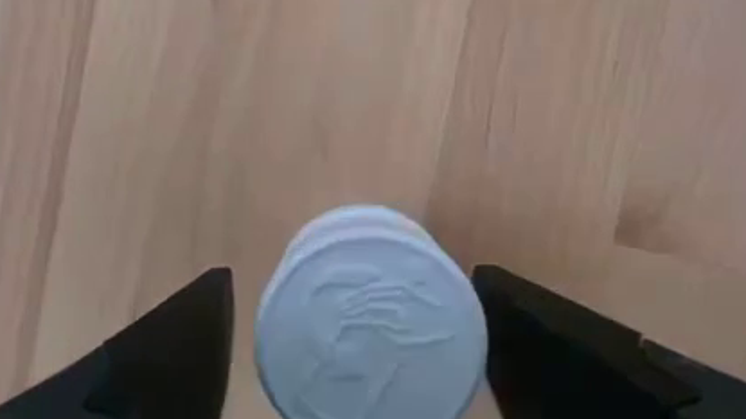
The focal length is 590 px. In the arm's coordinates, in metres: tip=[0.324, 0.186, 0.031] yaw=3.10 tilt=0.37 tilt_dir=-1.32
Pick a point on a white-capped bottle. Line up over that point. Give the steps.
White-capped bottle: at (369, 329)
Going straight down, the gripper lands at: (370, 298)
Gap right in the image ≈ 0.000 m
Gap up in the image ≈ 0.000 m
Image right, in the arm's axes = (cos(yaw), sin(yaw)) = (cos(3.10), sin(3.10)) = (-0.999, 0.042)
Image up, in the arm's axes = (-sin(yaw), cos(yaw)) = (-0.042, -0.999)
Move = gap right × image right + gap up × image up = 0.000 × (-0.999, 0.042) + 0.000 × (-0.042, -0.999) = (0.000, 0.000) m
New position = tip + move = (0.324, 0.186) + (0.000, 0.000) = (0.324, 0.186) m
Length of the move = √(0.000² + 0.000²) = 0.000 m
Lined up before moving (within 0.02 m)? 0.000 < 0.02, so yes
